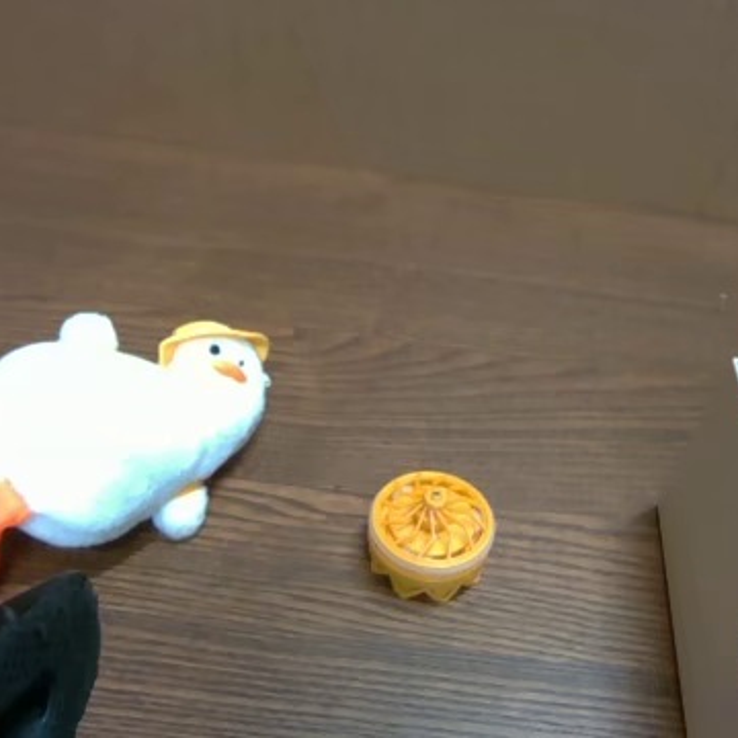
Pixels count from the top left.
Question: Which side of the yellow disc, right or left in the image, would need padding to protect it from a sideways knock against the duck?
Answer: Left

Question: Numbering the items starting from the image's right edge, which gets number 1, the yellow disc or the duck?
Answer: The yellow disc

